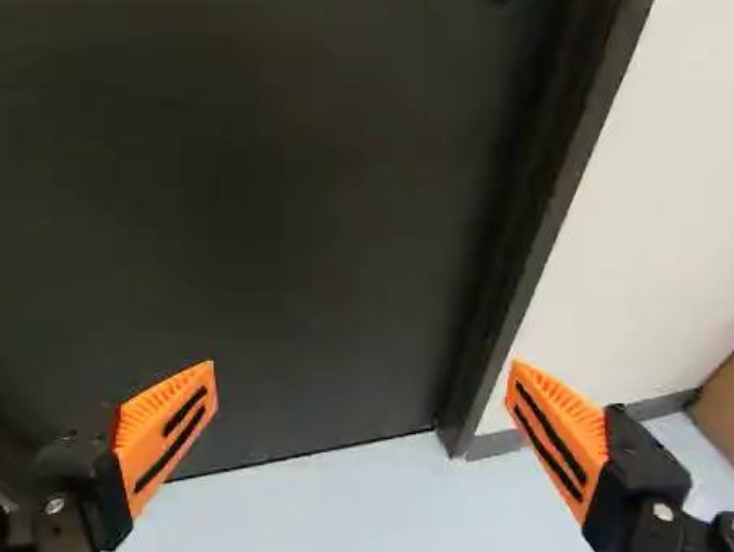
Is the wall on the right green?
No, the wall on the right is a pale cream or white.

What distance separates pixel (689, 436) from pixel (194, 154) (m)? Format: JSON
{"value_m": 1.402}

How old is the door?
Can't tell from the photo.

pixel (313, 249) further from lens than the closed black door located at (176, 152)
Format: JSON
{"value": true}

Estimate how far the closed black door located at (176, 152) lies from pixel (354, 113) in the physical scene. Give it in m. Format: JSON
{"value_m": 0.230}

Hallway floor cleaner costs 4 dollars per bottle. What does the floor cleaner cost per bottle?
4 dollars.

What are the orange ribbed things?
They are the fingers of a gripper.

